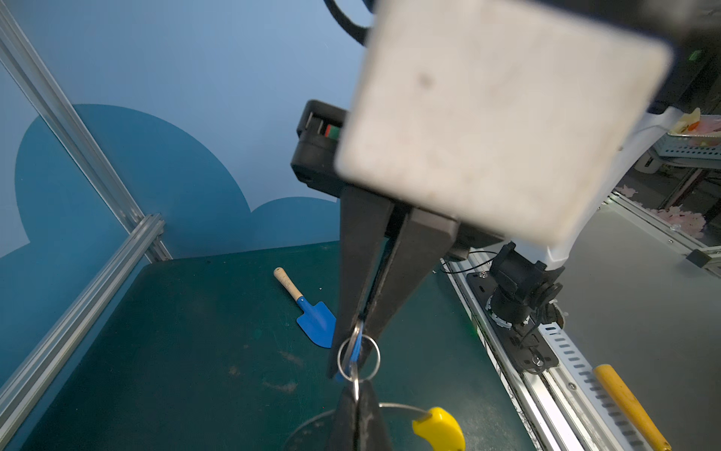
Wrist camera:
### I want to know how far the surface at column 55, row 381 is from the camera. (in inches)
Around 14.5 in.

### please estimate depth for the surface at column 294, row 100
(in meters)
0.478 m or so.

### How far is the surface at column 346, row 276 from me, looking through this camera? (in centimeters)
Its depth is about 10.8 cm.

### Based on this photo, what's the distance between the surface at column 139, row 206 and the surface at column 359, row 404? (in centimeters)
Around 69.2 cm.

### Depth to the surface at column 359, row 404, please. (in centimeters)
The depth is 8.1 cm.

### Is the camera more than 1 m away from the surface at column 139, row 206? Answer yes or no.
no

